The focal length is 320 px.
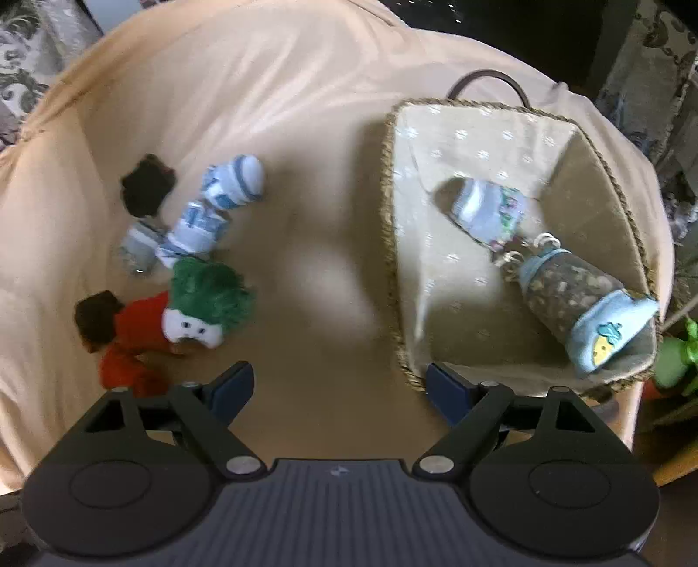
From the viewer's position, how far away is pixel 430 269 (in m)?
0.28

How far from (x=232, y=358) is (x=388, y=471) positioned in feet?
0.80

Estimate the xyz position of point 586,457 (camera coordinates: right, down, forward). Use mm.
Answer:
(53, 34, 48)

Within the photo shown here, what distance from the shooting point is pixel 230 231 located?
33.0cm

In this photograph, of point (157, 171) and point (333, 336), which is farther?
point (157, 171)

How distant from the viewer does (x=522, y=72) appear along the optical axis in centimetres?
39.5

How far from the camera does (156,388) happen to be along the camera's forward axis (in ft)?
0.88

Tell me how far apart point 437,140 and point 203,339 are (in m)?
0.27

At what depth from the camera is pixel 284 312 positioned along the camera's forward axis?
11.02 inches

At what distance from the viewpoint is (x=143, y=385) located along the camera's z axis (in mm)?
257

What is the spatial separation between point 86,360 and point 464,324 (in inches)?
17.31

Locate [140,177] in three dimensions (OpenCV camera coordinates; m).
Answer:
(-0.275, -0.171, 0.364)

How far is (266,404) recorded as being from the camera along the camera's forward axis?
9.86 inches

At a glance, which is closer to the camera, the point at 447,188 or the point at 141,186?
the point at 447,188

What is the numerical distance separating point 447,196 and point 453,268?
0.07 meters

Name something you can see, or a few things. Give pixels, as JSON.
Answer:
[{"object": "wicker basket", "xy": [388, 244]}]

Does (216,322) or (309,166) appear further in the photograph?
(309,166)

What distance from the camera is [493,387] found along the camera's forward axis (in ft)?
0.29
